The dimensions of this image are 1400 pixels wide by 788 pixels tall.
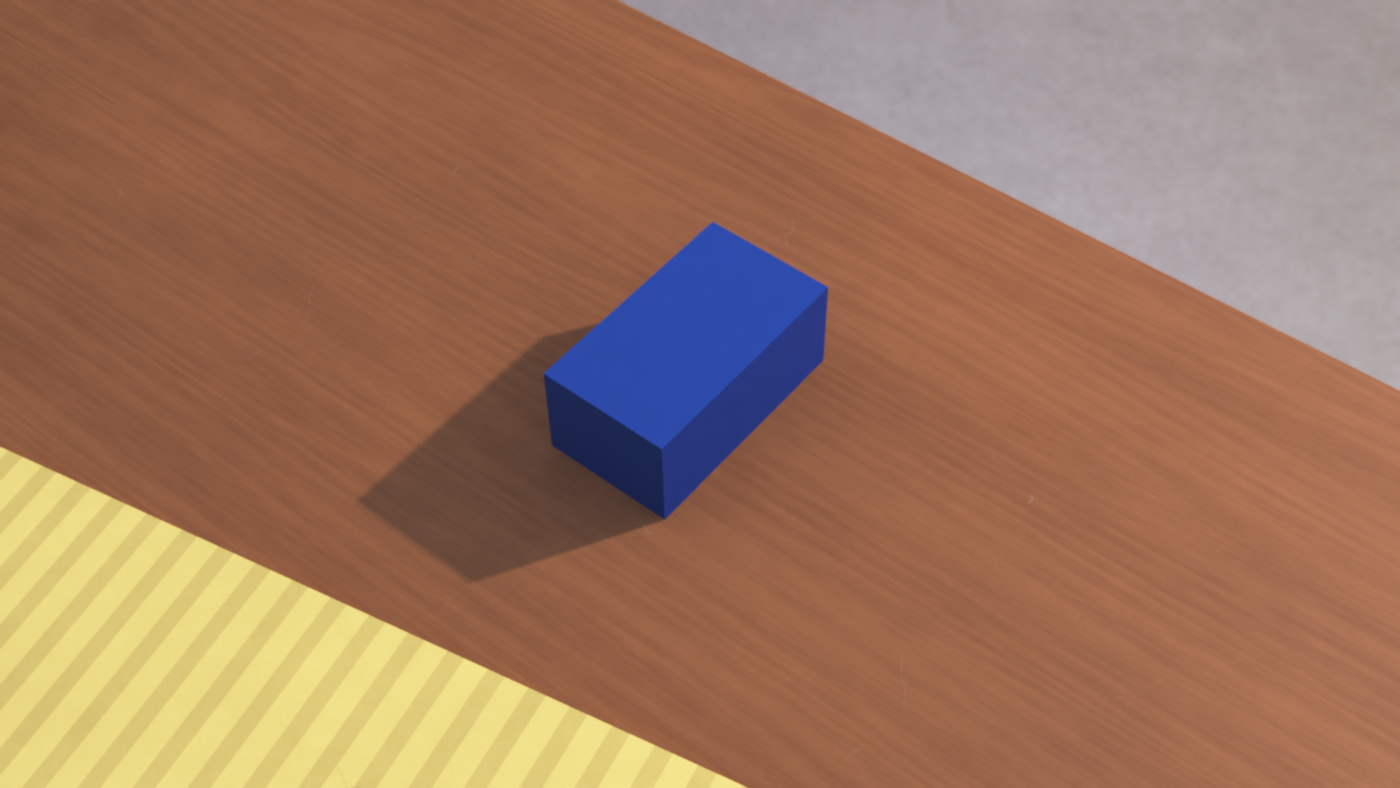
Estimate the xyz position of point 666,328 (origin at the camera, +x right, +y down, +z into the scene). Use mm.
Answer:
(-7, -14, 404)

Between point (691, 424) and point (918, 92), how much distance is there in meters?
1.23

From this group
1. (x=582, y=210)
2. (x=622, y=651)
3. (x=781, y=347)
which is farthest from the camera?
(x=582, y=210)

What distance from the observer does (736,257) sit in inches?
16.44

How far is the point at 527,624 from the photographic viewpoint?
1.266 feet

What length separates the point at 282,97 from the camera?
0.49 metres

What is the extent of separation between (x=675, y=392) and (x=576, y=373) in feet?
0.07

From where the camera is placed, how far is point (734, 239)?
0.42m

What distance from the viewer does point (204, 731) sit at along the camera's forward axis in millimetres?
368

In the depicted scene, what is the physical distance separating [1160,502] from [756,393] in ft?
0.30

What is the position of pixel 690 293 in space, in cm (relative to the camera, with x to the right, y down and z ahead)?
(-0.2, -2.2, 41.1)

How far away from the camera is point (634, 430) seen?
1.267ft

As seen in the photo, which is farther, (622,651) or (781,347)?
(781,347)

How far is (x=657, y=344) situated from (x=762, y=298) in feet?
0.09

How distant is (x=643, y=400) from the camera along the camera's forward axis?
391mm

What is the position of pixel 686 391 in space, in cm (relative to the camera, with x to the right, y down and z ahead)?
(-0.3, -0.1, 39.3)

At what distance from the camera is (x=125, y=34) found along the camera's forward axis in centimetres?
50.8

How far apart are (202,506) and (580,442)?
0.08m

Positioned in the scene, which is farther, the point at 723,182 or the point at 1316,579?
the point at 723,182

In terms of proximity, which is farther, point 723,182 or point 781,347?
point 723,182

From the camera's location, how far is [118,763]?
36.3 centimetres

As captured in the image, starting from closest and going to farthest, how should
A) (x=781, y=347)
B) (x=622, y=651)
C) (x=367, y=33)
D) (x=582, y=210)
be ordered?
(x=622, y=651), (x=781, y=347), (x=582, y=210), (x=367, y=33)

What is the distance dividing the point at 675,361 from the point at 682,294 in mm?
20
